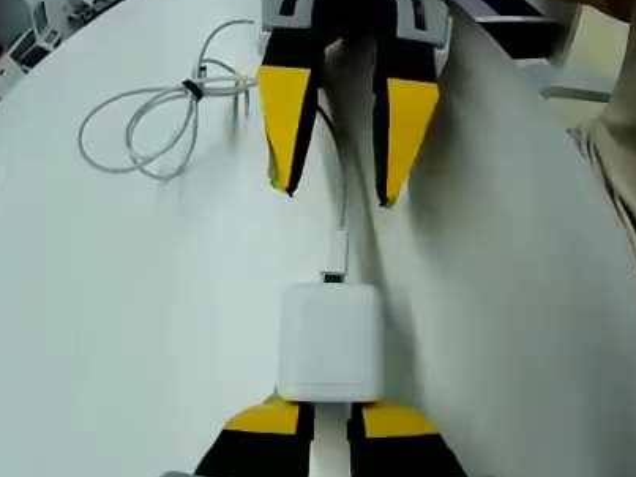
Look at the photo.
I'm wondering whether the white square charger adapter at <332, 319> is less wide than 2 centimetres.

No

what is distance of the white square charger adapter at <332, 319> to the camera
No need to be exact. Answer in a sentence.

From the lens, the white square charger adapter at <332, 319> is about 10 centimetres away.

